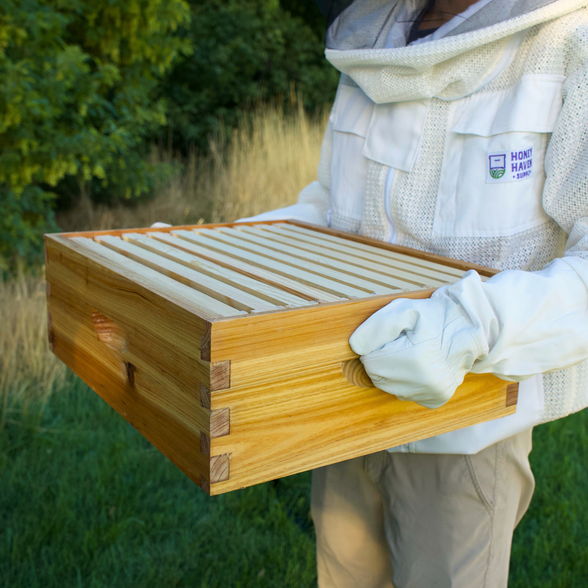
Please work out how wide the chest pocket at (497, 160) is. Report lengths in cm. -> That'd be about 14.3cm.
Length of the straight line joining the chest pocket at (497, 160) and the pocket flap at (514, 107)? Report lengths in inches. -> ~2.7in
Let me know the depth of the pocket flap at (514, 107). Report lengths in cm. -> Its depth is about 113.9cm.
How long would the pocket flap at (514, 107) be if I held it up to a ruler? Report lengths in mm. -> It measures roughly 147mm.
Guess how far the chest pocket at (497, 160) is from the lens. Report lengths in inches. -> I'd say 45.7in.
